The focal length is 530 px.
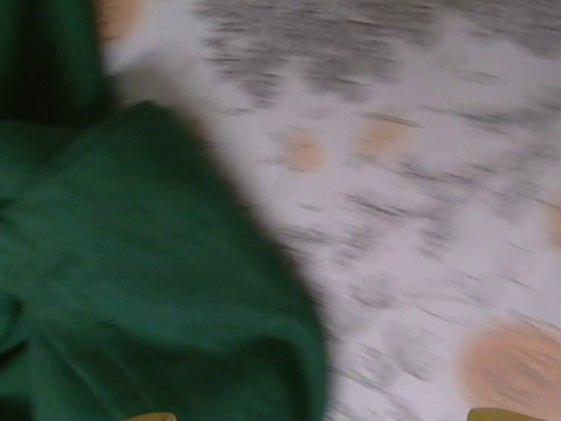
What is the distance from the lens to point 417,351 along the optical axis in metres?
0.176

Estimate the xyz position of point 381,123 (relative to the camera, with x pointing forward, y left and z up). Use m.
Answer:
(0.170, -0.033, 0.028)

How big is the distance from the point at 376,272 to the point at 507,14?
0.292 ft

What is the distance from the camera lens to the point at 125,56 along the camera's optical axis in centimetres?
21.1

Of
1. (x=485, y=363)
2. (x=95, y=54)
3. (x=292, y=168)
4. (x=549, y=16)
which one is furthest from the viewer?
(x=95, y=54)

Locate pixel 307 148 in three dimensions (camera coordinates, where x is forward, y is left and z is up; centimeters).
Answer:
(18.3, -1.0, 2.1)

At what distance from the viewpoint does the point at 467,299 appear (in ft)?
0.544

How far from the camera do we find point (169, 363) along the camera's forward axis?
7.52 inches

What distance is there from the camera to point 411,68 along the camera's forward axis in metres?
0.164

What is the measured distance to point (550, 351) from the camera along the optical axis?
0.513ft

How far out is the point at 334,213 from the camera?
18.2 cm

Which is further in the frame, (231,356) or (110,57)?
(110,57)

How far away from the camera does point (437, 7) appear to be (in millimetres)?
157

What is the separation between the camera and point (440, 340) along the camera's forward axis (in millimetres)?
172

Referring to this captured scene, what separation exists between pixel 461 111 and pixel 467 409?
0.098m

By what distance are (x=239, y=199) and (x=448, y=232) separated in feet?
0.248

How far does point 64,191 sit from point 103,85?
52 mm

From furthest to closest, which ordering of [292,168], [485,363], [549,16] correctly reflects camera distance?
1. [292,168]
2. [485,363]
3. [549,16]

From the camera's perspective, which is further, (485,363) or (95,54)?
(95,54)

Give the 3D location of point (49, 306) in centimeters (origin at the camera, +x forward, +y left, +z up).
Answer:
(19.3, 8.3, -3.5)

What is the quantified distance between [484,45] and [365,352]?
0.108 meters
